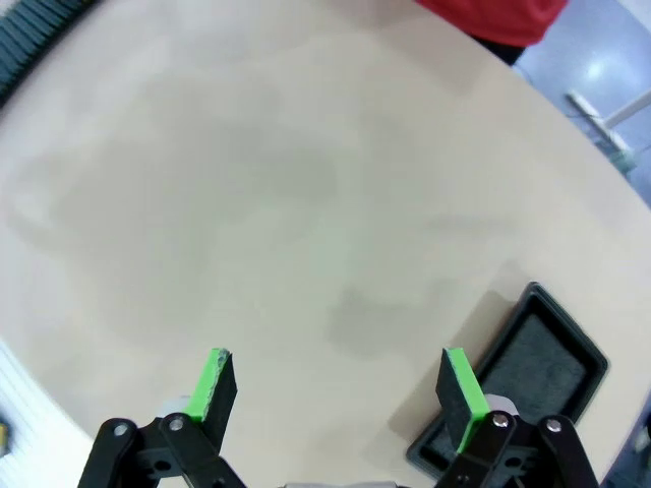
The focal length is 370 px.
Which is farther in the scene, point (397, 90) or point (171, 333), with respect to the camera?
point (397, 90)

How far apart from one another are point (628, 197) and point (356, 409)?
1.300 feet

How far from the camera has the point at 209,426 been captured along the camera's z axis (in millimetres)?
97

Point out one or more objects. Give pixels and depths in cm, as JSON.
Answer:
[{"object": "small black tray", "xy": [539, 300], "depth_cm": 28.2}]

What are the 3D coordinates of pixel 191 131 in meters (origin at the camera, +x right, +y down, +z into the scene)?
(-0.125, -0.112, 0.309)

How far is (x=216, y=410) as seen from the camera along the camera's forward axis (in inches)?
4.15

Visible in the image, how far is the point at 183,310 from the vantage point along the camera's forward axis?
0.945ft

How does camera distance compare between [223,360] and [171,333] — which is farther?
[171,333]

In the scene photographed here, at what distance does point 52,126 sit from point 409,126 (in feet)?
1.24

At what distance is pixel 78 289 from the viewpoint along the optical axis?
283 millimetres

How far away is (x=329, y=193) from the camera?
1.014 ft

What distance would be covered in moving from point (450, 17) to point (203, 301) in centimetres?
47.2

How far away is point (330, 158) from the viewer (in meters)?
0.31

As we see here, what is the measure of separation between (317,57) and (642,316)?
1.530 ft

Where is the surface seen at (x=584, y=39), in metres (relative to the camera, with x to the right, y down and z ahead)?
(1.249, -1.043, 1.240)

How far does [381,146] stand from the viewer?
31.8cm

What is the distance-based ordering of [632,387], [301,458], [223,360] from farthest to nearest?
[632,387]
[301,458]
[223,360]

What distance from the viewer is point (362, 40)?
0.34m
